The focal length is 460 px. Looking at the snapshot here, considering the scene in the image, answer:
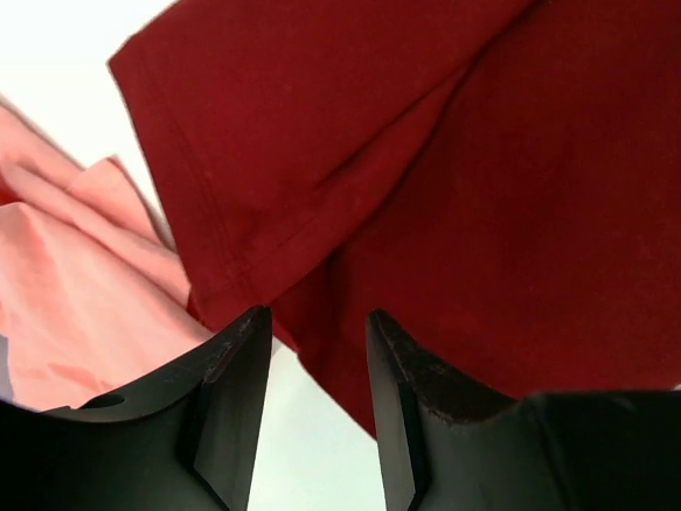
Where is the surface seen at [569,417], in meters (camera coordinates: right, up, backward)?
(0.016, -0.011, -0.032)

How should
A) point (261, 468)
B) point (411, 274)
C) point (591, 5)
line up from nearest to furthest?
point (591, 5), point (411, 274), point (261, 468)

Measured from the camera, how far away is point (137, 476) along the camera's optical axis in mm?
54

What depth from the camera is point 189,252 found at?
19.6 centimetres

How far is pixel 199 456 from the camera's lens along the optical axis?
0.241 ft

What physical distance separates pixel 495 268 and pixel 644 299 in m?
0.047

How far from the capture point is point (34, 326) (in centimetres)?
28.9

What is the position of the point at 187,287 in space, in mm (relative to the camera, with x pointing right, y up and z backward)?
(-80, -17, -238)

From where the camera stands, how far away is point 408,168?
0.170 metres

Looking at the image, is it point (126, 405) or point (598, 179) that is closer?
point (126, 405)

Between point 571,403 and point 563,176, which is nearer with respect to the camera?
point 571,403

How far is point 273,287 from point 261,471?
199 mm

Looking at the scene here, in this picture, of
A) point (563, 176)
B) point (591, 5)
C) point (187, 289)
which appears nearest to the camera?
point (591, 5)

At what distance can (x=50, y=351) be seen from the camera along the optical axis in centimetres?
31.8

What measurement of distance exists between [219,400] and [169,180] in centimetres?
14.2

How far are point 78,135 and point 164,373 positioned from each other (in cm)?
22.4

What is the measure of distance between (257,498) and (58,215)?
0.800ft

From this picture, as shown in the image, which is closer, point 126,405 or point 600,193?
point 126,405

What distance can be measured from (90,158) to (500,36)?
8.96 inches

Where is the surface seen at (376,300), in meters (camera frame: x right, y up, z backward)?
(0.016, -0.020, -0.200)

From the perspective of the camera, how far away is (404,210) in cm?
17.6

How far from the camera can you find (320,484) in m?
0.291

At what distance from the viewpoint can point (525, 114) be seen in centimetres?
14.2
